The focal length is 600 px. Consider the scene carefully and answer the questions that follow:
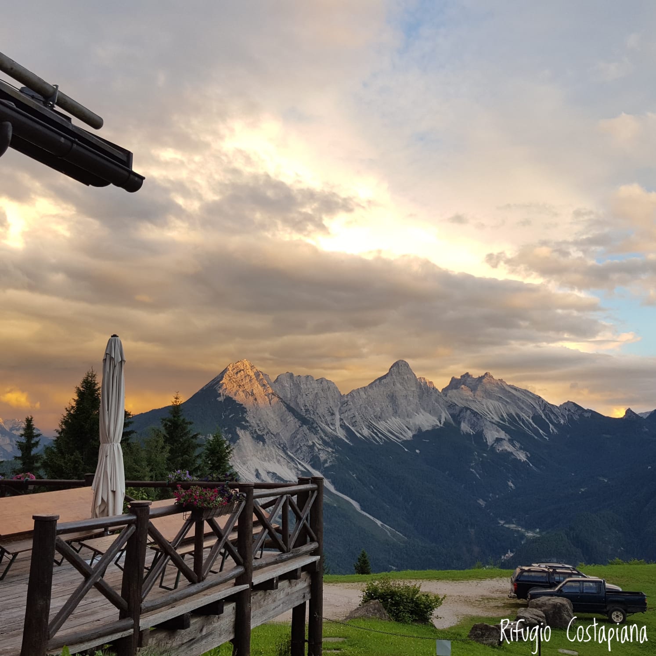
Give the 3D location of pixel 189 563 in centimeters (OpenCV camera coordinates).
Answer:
(-227, 385, 980)

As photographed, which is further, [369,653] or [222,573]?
[369,653]

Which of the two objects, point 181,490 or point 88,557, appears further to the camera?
point 88,557

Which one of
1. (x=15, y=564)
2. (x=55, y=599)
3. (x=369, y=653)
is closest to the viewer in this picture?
(x=55, y=599)

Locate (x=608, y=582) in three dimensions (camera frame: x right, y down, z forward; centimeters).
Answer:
(1511, 1374, 3228)

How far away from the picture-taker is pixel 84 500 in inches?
449

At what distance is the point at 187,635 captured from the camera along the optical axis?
773cm

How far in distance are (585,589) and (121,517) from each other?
2494 centimetres

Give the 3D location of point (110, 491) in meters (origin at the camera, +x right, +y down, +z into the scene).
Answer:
(-3.65, 2.74, 10.05)

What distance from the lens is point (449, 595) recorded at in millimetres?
29203

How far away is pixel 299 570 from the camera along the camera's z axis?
11.4 meters

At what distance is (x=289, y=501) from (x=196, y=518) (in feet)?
9.56

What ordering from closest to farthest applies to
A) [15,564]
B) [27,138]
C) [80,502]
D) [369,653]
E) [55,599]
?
1. [27,138]
2. [55,599]
3. [15,564]
4. [80,502]
5. [369,653]

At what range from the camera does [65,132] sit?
586 centimetres

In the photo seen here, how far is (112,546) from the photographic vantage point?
6262 mm

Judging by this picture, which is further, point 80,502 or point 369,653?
point 369,653

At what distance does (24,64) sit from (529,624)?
929 inches

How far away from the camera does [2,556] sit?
29.6 ft

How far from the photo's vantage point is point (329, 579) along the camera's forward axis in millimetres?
33031

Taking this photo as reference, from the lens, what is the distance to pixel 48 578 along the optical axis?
5566 millimetres

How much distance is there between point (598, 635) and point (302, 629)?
53.6ft

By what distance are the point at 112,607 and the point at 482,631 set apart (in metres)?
17.2

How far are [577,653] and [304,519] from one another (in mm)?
14432
